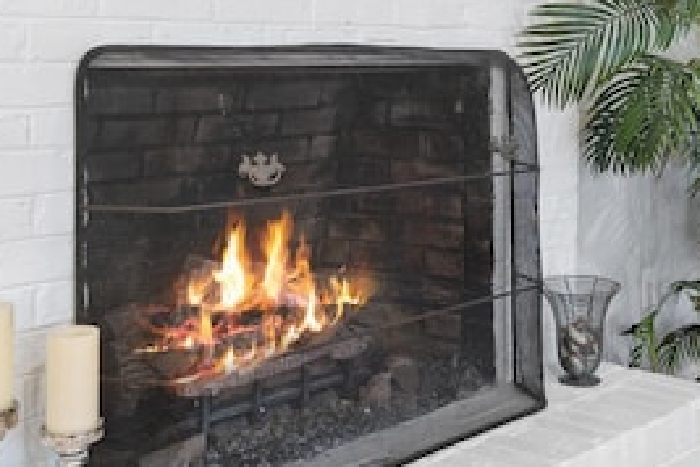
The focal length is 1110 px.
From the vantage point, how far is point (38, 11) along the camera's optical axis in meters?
1.90

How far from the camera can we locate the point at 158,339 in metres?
2.08

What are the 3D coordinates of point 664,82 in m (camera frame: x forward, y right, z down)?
(2.64, 0.77, -0.37)

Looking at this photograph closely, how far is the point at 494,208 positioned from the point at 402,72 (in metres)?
0.44

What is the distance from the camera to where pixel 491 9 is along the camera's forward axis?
2678mm

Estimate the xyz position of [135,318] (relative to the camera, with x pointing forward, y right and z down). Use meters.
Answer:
(2.05, -0.37, 0.14)

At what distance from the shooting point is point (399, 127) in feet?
8.14

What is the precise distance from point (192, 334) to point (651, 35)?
1.36 meters

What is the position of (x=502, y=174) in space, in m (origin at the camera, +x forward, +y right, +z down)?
(2.67, 0.37, -0.14)

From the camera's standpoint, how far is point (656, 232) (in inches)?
130

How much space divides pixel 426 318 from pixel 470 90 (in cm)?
55

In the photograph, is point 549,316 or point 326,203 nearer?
point 326,203

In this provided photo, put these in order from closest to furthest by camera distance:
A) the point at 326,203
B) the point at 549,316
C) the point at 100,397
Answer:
the point at 100,397 → the point at 326,203 → the point at 549,316

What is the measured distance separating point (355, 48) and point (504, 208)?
61 cm

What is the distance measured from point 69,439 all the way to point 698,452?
1.45 meters

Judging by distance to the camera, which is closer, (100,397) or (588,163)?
(100,397)

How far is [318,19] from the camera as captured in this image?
230 cm

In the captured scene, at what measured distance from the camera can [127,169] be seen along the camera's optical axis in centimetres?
204

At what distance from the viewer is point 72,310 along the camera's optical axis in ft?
6.61

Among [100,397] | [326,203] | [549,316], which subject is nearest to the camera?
[100,397]

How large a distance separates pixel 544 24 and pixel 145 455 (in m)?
1.44

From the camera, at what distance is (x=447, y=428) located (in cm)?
243

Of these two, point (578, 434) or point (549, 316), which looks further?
point (549, 316)
